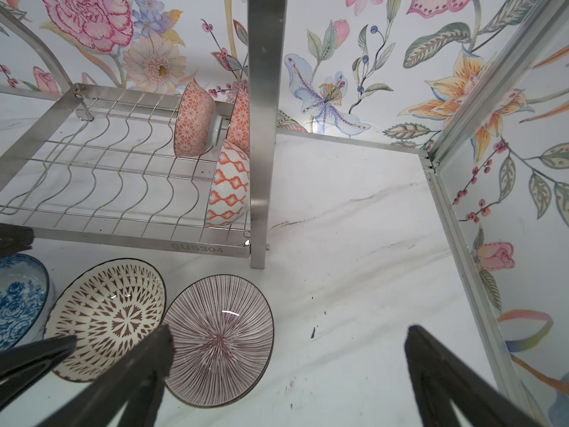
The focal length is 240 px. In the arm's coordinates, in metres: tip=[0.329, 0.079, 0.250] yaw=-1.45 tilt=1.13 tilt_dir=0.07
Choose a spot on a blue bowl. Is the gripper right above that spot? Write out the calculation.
Blue bowl: at (5, 292)
Spot straight below the gripper: (264, 378)
Gap right in the image ≈ -0.321 m
Gap up in the image ≈ 0.080 m
Image right, in the arm's axes = (cos(yaw), sin(yaw)) = (cos(-1.45), sin(-1.45)) = (0.121, -0.993)
Image up, in the arm's axes = (-sin(yaw), cos(yaw)) = (0.993, 0.121)
Move = gap right × image right + gap up × image up = -0.321 × (0.121, -0.993) + 0.080 × (0.993, 0.121) = (0.041, 0.328) m
Goal = tip + move = (0.329, 0.079) + (0.041, 0.328) = (0.370, 0.407) m
Length of the move = √(0.041² + 0.328²) = 0.331 m
Lined up (within 0.02 m)? 0.331 ≥ 0.02, so no
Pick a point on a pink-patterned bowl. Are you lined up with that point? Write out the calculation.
Pink-patterned bowl: at (197, 104)
Spot straight below the gripper: (264, 378)
Gap right in the image ≈ -0.119 m
Gap up in the image ≈ 0.309 m
Image right, in the arm's axes = (cos(yaw), sin(yaw)) = (cos(-1.45), sin(-1.45)) = (0.121, -0.993)
Image up, in the arm's axes = (-sin(yaw), cos(yaw)) = (0.993, 0.121)
Move = gap right × image right + gap up × image up = -0.119 × (0.121, -0.993) + 0.309 × (0.993, 0.121) = (0.292, 0.156) m
Goal = tip + move = (0.329, 0.079) + (0.292, 0.156) = (0.621, 0.235) m
Length of the move = √(0.292² + 0.156²) = 0.331 m
Lined up (within 0.02 m)? 0.331 ≥ 0.02, so no
